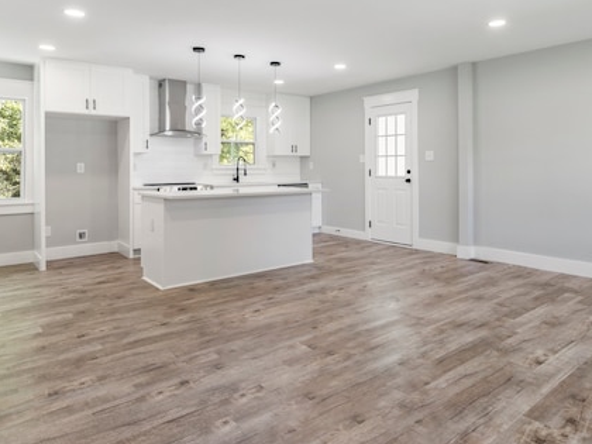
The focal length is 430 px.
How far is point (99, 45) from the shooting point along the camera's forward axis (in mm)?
4712

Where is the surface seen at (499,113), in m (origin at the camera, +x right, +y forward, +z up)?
(2.53, 5.06, 1.35)

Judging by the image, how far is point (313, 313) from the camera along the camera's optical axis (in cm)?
357

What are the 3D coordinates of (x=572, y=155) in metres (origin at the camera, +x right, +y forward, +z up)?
(3.05, 4.44, 0.73)

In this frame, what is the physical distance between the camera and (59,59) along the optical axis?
5278 mm

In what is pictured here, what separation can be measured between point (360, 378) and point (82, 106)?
482cm

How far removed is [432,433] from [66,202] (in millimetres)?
5588

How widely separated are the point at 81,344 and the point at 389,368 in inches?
80.9

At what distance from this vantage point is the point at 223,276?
470 cm

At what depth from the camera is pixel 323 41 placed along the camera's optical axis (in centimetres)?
441

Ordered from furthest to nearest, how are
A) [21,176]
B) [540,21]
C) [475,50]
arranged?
1. [21,176]
2. [475,50]
3. [540,21]

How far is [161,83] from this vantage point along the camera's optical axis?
248 inches

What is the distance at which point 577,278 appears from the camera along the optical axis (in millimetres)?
4389

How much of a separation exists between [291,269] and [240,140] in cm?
316

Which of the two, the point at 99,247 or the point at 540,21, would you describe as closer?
the point at 540,21

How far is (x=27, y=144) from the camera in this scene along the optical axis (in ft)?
18.8

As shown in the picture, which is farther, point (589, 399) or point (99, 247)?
point (99, 247)

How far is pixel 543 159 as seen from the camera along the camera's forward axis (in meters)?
4.71

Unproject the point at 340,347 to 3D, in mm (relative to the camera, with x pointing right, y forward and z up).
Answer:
(303, 2889, -820)

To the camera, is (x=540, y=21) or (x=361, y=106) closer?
(x=540, y=21)

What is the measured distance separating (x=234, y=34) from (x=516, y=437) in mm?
3975

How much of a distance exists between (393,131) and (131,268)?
4.10 metres

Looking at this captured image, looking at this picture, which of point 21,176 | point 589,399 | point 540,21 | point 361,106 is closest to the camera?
point 589,399
